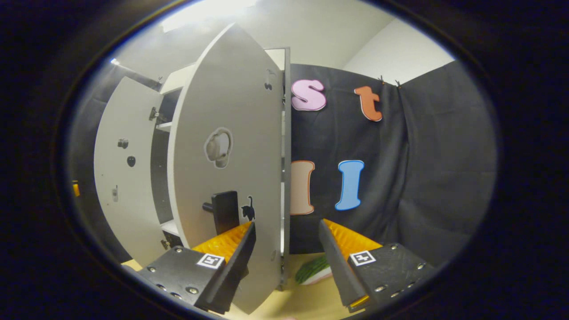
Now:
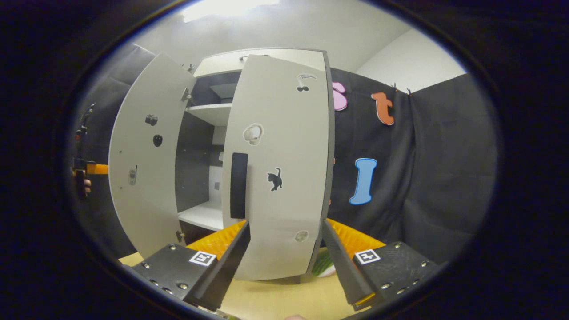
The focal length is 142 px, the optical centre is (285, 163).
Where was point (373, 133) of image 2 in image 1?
[358, 131]
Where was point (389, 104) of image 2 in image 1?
[376, 98]
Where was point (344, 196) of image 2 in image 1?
[328, 202]
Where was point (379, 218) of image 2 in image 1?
[372, 223]
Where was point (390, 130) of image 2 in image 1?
[379, 127]
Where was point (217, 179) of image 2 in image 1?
hidden
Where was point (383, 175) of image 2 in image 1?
[373, 177]
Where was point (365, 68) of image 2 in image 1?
[352, 63]
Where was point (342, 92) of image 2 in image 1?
[320, 90]
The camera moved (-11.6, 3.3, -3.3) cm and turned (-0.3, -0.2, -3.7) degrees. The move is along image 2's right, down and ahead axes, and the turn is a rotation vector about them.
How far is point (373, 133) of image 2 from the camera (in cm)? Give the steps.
Match in image 1: (358, 131)
Lens distortion: too large to triangulate
Depth by eye ≈ 72.2 cm
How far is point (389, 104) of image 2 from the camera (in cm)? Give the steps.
Match in image 1: (376, 98)
Lens distortion: too large to triangulate
Depth by eye ≈ 71.1 cm
